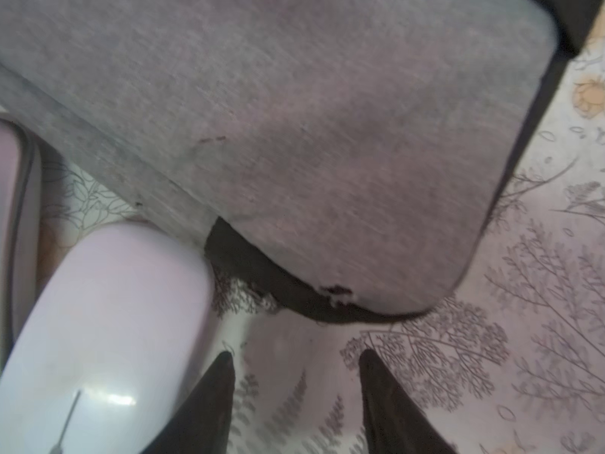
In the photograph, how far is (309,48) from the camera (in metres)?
0.082

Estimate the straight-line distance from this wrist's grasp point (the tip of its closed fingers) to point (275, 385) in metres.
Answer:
0.021

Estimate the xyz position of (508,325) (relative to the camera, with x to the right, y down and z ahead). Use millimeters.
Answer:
(96, 43, 121)

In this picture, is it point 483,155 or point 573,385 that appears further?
point 573,385

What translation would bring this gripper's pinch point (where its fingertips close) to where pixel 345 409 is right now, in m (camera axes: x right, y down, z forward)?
(0.020, 0.023, 0.016)

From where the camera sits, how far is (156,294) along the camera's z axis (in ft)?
0.293

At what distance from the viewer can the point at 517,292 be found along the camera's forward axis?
123 millimetres

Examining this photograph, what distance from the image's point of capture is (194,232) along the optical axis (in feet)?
0.281

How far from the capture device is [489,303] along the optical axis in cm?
12.1

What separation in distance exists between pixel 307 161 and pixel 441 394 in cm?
11.3

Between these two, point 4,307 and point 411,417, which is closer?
point 411,417

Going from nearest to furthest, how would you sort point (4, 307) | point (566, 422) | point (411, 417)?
1. point (411, 417)
2. point (4, 307)
3. point (566, 422)

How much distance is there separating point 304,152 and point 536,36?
0.090m

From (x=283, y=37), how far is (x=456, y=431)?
16.3 centimetres

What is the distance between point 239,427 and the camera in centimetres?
10.6

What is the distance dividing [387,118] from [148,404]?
11.9 centimetres

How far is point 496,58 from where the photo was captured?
0.287ft

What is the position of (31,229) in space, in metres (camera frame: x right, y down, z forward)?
(-0.104, 0.001, 0.094)

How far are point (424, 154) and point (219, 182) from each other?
65 mm

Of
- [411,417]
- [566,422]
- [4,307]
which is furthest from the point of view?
[566,422]

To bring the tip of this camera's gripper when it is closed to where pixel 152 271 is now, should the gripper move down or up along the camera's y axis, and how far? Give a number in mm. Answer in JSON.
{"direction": "up", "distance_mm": 35}

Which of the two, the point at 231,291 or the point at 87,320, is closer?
the point at 87,320

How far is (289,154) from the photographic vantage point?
0.078m

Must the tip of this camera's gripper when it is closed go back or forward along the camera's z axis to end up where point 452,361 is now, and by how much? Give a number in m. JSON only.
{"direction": "forward", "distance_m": 0.022}

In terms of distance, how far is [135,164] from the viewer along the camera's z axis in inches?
3.26

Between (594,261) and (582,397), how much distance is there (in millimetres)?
59

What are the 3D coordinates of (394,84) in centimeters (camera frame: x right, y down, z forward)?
(3.0, -4.3, 8.3)
